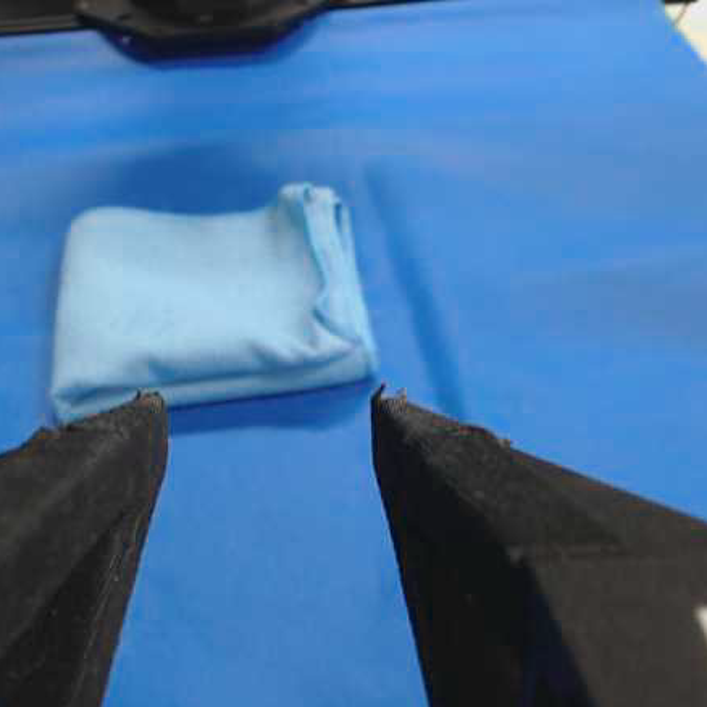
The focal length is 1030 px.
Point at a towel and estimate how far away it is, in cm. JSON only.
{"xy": [236, 305], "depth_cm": 49.1}
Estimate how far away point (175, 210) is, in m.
0.598
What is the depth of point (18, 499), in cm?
10.8
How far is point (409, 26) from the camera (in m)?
0.767
